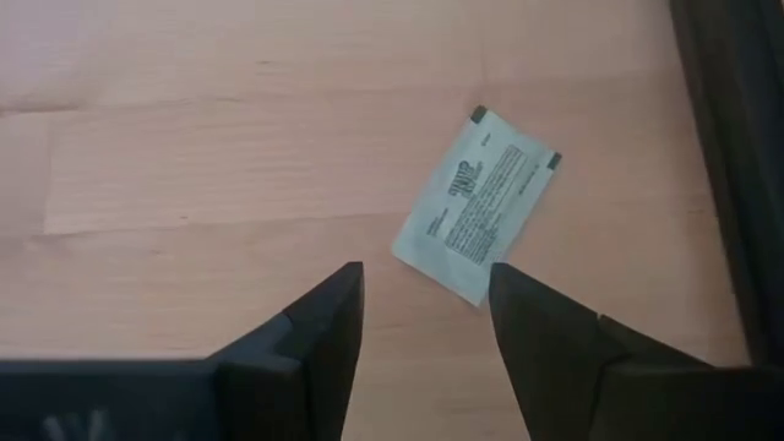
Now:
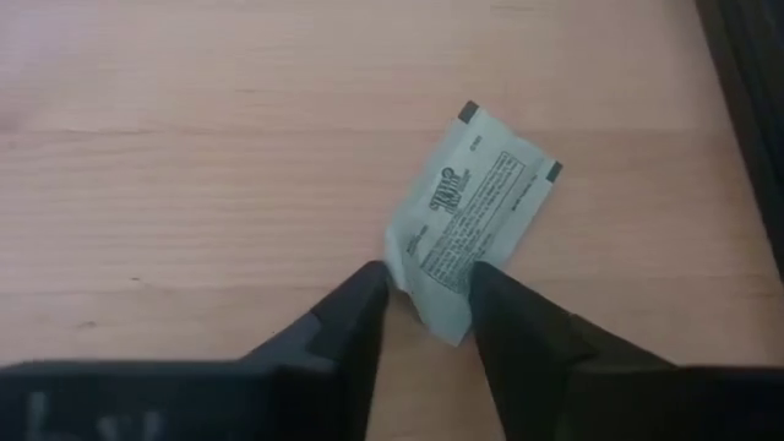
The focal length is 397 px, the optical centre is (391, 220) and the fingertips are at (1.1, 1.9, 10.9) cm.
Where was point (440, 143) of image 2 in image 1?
[456, 139]
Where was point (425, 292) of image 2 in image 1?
[446, 261]
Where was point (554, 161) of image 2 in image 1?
[553, 153]
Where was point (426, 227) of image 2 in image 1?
[447, 209]
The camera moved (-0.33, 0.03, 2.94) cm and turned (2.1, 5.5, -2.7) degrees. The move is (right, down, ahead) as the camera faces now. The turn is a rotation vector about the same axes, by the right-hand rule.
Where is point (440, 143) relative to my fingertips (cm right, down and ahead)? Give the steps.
Match in image 1: (456, 139)
Lens distortion: small
Without the rotation = (456, 139) rotated by (-2.1, -5.5, 2.7) degrees = (420, 157)
Parallax in x = 420 - 440 = -20 px
Pixels from centre = 420 - 391 = 29 px
Depth = (focal length * move right - pixels from centre * move ahead) / parallax = (397 * (-0.33) - 29 * 2.94) / (-20) = (-131.01 - 85.26) / (-20) = -216.27 / (-20) = 10.8 cm
Right of the camera = (x - centre x) * depth / focal length = (440 - 391) * 10.8 / 397 = 1.3 cm
Down from the camera = (y - centre y) * depth / focal length = (143 - 220) * 10.8 / 397 = -2.1 cm
Offset = (right, down, depth) - fingertips = (1.3, -2.1, 10.8) - (1.1, 1.9, 10.9) = (0.2, -4.0, -0.1) cm
If I closed now, would that point be between the fingertips? no
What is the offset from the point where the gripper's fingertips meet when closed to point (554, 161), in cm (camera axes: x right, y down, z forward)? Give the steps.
Match in image 1: (553, 153)
Lens distortion: small
Without the rotation = (553, 153) rotated by (-2.1, -5.5, 2.7) degrees = (512, 176)
Parallax in x = 512 - 554 = -42 px
Pixels from centre = 512 - 391 = 121 px
Depth = (focal length * move right - pixels from centre * move ahead) / parallax = (397 * (-0.33) - 121 * 2.94) / (-42) = (-131.01 - 355.74) / (-42) = -486.75 / (-42) = 11.6 cm
Right of the camera = (x - centre x) * depth / focal length = (554 - 391) * 11.6 / 397 = 4.8 cm
Down from the camera = (y - centre y) * depth / focal length = (161 - 220) * 11.6 / 397 = -1.7 cm
Offset = (right, down, depth) - fingertips = (4.8, -1.7, 11.6) - (1.1, 1.9, 10.9) = (3.7, -3.6, 0.7) cm
If I closed now, would that point be between the fingertips? no
